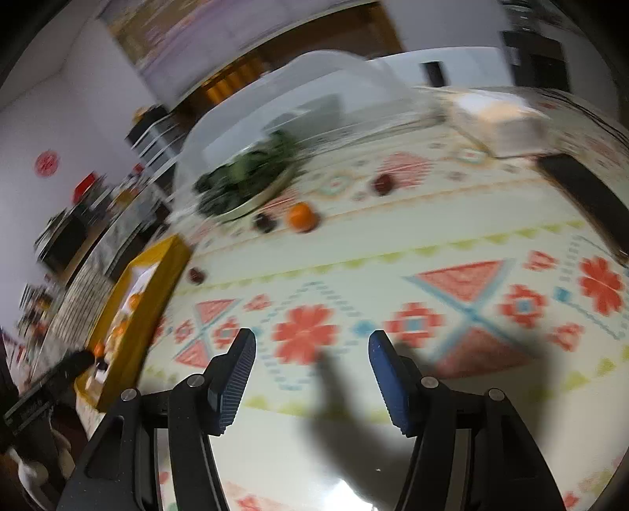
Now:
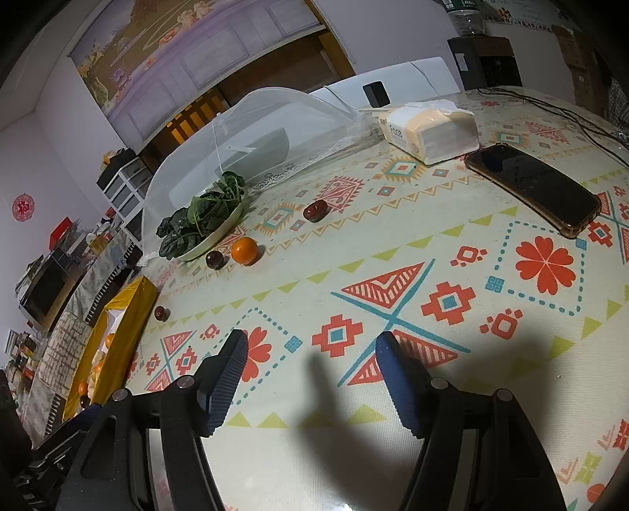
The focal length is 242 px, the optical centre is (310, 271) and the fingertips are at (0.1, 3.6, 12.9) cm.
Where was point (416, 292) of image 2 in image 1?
[494, 290]
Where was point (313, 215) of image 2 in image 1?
[382, 188]
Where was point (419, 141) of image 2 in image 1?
[493, 132]
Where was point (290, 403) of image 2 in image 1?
[362, 394]
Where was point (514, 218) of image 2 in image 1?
[578, 232]
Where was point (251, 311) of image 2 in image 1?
[309, 284]
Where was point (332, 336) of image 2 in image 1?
[409, 324]
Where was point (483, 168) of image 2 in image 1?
[552, 174]
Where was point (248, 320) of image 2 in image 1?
[306, 295]
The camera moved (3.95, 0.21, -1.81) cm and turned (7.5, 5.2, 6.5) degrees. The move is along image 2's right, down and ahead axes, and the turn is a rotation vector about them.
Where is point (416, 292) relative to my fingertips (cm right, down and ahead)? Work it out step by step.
In image 1: (494, 290)
Lens distortion: too large to triangulate
Depth ≈ 15.2 cm
Right of the camera ≈ 7.2 cm
Down from the camera ≈ 1.4 cm
Offset = (right, down, depth) - fingertips = (7.2, 1.4, 15.2) - (0.1, 3.6, 12.9) = (7.1, -2.2, 2.3) cm
Between the fingers? no
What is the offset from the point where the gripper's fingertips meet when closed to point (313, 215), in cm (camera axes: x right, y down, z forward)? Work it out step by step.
In image 1: (382, 188)
Lens distortion: too large to triangulate
Depth ≈ 26.6 cm
Right of the camera ≈ 0.4 cm
Down from the camera ≈ -6.3 cm
Offset = (right, down, depth) - fingertips = (0.4, -6.3, 26.6) - (0.1, 3.6, 12.9) = (0.3, -9.9, 13.7) cm
Between the fingers? no
